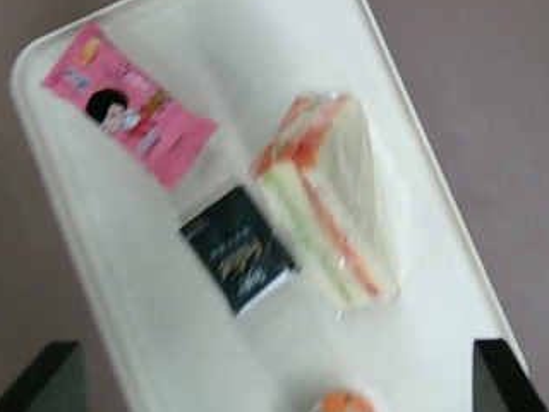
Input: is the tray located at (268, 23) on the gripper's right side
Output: No
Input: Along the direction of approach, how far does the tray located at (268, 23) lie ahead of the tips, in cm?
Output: About 33.9cm.
